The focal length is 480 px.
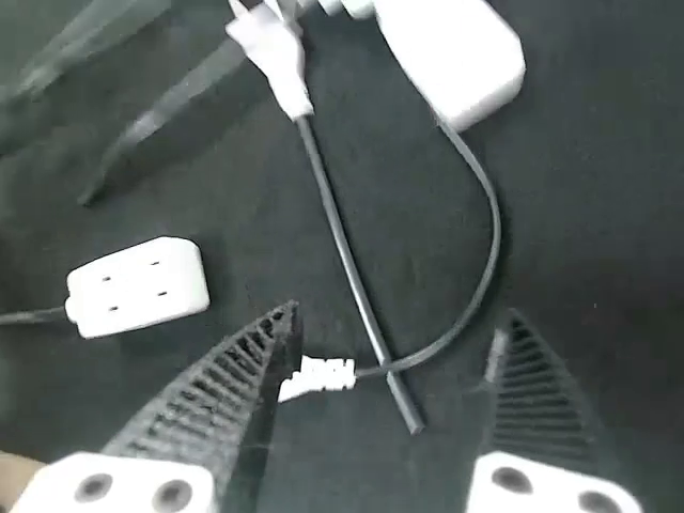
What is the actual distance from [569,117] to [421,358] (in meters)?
0.095

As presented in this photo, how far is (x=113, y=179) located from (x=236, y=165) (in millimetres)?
59

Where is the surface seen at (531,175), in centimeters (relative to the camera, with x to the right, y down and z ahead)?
(6.6, -2.5, 16.3)

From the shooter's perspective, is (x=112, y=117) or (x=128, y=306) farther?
(x=112, y=117)

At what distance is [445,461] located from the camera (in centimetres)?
16.9

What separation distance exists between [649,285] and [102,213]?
21.0 centimetres

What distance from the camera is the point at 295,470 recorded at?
7.26 inches

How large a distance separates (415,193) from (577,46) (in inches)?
2.79

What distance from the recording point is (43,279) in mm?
220

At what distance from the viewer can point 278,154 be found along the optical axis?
19.0 centimetres

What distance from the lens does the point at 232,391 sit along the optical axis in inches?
3.78

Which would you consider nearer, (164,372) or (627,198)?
(627,198)

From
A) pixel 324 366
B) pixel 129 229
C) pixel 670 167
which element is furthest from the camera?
pixel 129 229

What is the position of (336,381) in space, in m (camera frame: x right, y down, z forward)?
(0.000, 0.049, 0.180)

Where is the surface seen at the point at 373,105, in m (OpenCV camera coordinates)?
(0.014, -0.053, 0.180)

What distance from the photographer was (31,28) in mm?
227

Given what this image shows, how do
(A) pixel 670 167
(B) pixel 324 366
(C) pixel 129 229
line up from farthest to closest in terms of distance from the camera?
(C) pixel 129 229, (B) pixel 324 366, (A) pixel 670 167

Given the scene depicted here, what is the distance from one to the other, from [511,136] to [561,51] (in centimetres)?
3.1

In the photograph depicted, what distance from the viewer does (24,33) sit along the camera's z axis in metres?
0.228

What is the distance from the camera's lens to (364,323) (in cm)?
17.6

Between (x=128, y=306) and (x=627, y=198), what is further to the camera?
(x=128, y=306)

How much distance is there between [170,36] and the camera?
206mm
